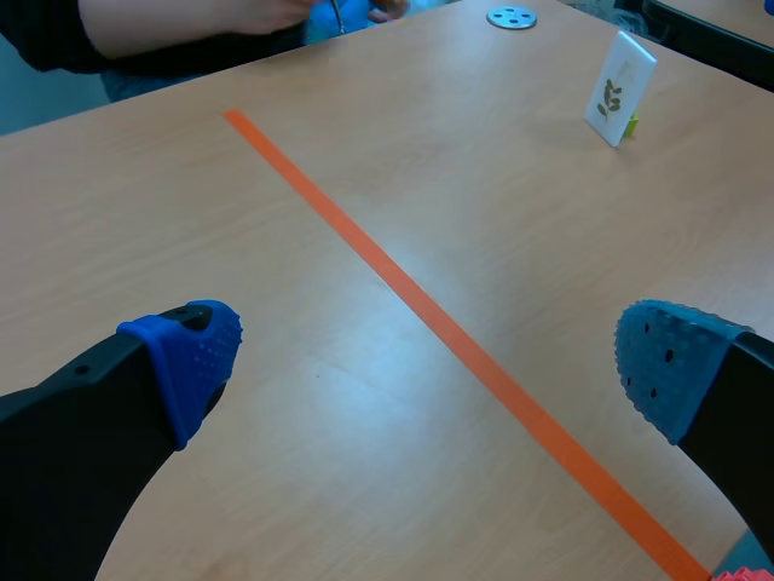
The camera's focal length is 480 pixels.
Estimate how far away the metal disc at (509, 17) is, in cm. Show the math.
Physical size ≈ 7.3 cm
Endpoints: (486, 17), (536, 17)
Size in the image = 536 − 486 = 50 px
Depth = focal length × physical size ÷ size in the image = 480 × 7.3 ÷ 50 = 70.1 cm
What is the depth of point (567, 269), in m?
0.40
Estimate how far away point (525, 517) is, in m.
0.28
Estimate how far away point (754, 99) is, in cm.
57.2
